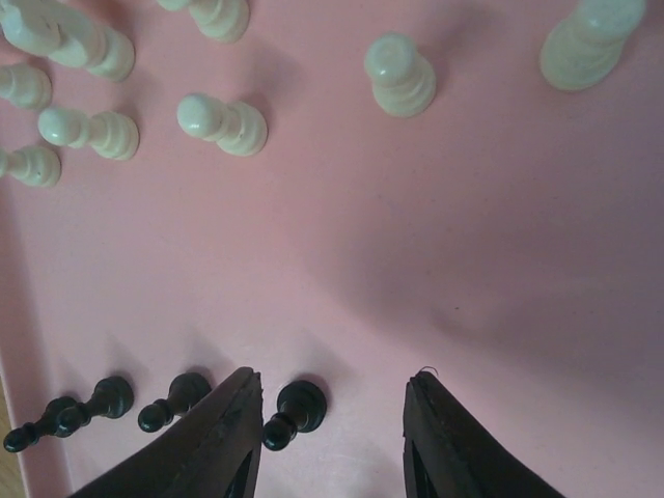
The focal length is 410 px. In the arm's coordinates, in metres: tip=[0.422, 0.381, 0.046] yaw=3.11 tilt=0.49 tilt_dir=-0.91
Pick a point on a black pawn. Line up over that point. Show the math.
Black pawn: at (301, 402)
Going straight down, the gripper lands at: (366, 356)
Gap right in the picture: about -0.018 m
Gap up in the picture: about -0.014 m
Picture right, in the arm's axes = (cos(yaw), sin(yaw)) = (cos(3.11), sin(3.11)) = (-1.000, 0.032)
Picture up, in the arm's axes = (-sin(yaw), cos(yaw)) = (-0.032, -1.000)
Move = gap right * picture right + gap up * picture up = -0.018 * (-1.000, 0.032) + (-0.014) * (-0.032, -1.000) = (0.018, 0.013) m
Goal = tip + move = (0.422, 0.381) + (0.018, 0.013) = (0.440, 0.394) m
Distance to move = sqrt(0.018^2 + 0.013^2) = 0.022 m
Lined up before the move (within 0.02 m)? 0.022 >= 0.02, so no
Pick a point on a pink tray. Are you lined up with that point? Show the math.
Pink tray: at (475, 239)
Going straight down, the gripper lands at: (366, 356)
Gap right in the picture: about 0.030 m
Gap up in the picture: about 0.036 m
Picture right, in the arm's axes = (cos(yaw), sin(yaw)) = (cos(3.11), sin(3.11)) = (-1.000, 0.032)
Picture up, in the arm's axes = (-sin(yaw), cos(yaw)) = (-0.032, -1.000)
Move = gap right * picture right + gap up * picture up = 0.030 * (-1.000, 0.032) + 0.036 * (-0.032, -1.000) = (-0.031, -0.035) m
Goal = tip + move = (0.422, 0.381) + (-0.031, -0.035) = (0.391, 0.346) m
Distance to move = sqrt((-0.031)^2 + (-0.035)^2) = 0.047 m
Lined up (within 0.02 m)? 0.047 >= 0.02, so no
